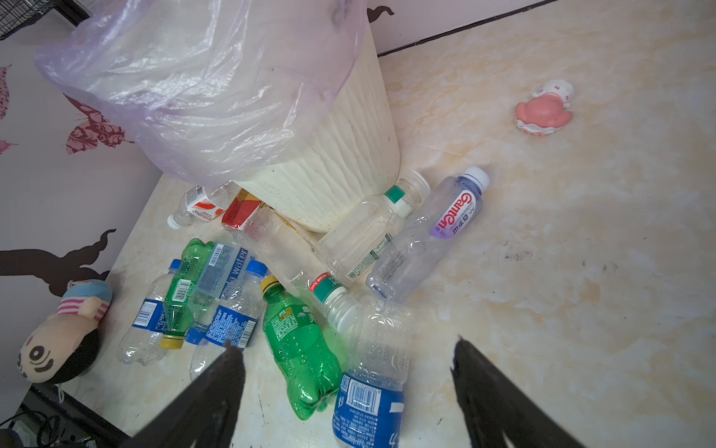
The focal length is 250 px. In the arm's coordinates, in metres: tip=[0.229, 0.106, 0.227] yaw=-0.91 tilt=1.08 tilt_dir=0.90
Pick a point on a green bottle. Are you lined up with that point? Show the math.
Green bottle: pixel (307, 361)
Going straight down, the gripper lands at: (434, 376)
Offset right in the image ≈ -0.127 m
Offset up in the image ≈ 0.013 m
Image right, in the arm's axes = (cos(yaw), sin(yaw)) = (cos(-0.91), sin(-0.91)) = (0.614, -0.790)
Image up, in the arm's axes = (-sin(yaw), cos(yaw)) = (0.790, 0.614)
Move = offset right × image right + offset up × image up = -0.127 × (0.614, -0.790) + 0.013 × (0.790, 0.614) = (-0.068, 0.108) m
New position = tip + move = (0.229, 0.106) + (-0.068, 0.108) = (0.161, 0.214) m
Length of the move = √((-0.068)² + 0.108²) = 0.128 m
Lined up (within 0.02 m)? 0.128 ≥ 0.02, so no
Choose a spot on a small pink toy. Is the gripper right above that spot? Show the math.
Small pink toy: pixel (543, 115)
Going straight down, the gripper lands at: (434, 376)
Offset right in the image ≈ 0.178 m
Offset up in the image ≈ 0.255 m
Image right, in the arm's axes = (cos(yaw), sin(yaw)) = (cos(-0.91), sin(-0.91)) = (0.614, -0.790)
Image up, in the arm's axes = (-sin(yaw), cos(yaw)) = (0.790, 0.614)
Move = offset right × image right + offset up × image up = 0.178 × (0.614, -0.790) + 0.255 × (0.790, 0.614) = (0.311, 0.016) m
New position = tip + move = (0.229, 0.106) + (0.311, 0.016) = (0.540, 0.122) m
Length of the move = √(0.311² + 0.016²) = 0.311 m
Lined up (within 0.02 m)? 0.311 ≥ 0.02, so no
